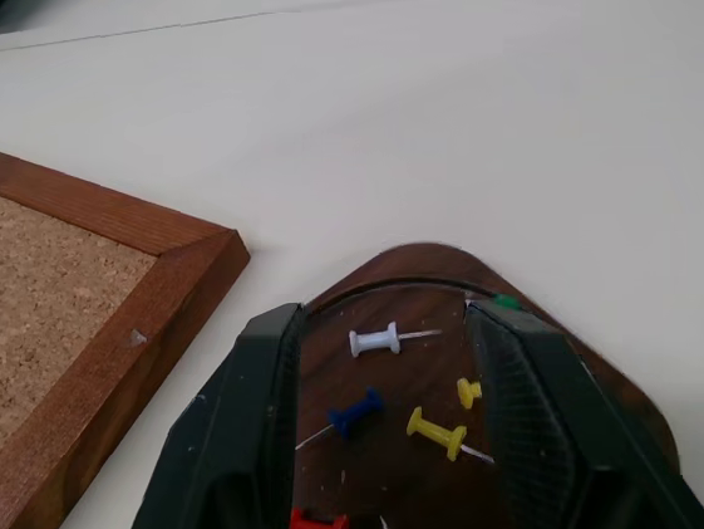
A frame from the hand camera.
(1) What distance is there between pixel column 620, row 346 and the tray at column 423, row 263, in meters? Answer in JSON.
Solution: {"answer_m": 0.058}
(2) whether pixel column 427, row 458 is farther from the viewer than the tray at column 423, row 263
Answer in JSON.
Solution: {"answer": false}
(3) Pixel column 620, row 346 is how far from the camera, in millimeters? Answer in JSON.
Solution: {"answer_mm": 131}
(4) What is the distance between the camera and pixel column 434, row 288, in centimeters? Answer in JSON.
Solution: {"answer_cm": 14.6}
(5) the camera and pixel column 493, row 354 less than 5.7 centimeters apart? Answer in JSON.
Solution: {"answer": false}
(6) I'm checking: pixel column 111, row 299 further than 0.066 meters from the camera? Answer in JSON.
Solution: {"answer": true}
